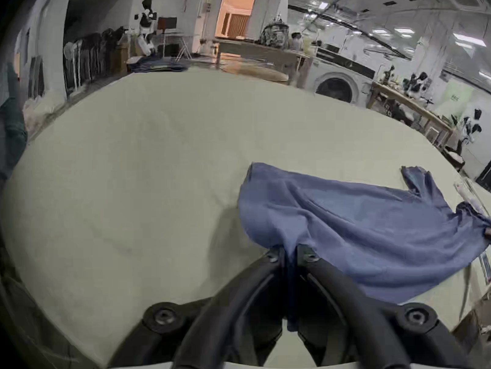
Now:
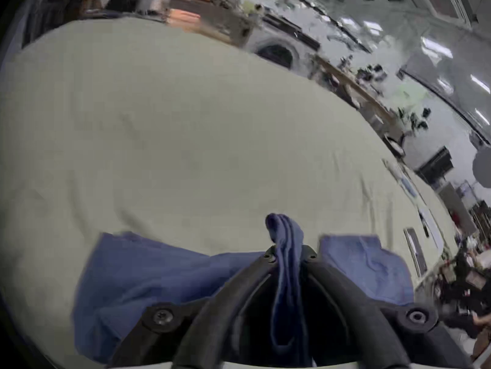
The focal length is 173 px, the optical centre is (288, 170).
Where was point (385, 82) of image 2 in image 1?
[432, 88]
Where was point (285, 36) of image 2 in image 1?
[341, 69]
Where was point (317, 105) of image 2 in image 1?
[395, 145]
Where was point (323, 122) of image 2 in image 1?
[406, 162]
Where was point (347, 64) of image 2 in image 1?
[391, 76]
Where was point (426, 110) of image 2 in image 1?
[477, 111]
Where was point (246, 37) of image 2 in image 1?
[303, 76]
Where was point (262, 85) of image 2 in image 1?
[356, 138]
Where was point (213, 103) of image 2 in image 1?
[343, 172]
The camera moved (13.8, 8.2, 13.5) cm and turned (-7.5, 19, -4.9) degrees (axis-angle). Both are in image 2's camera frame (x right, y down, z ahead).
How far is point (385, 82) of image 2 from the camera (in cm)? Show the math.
Match in image 1: (432, 88)
Lens distortion: too large to triangulate
Estimated depth ≈ 577.6 cm
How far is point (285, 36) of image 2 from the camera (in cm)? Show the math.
Match in image 1: (341, 69)
Lens distortion: too large to triangulate
Estimated depth ≈ 116.1 cm
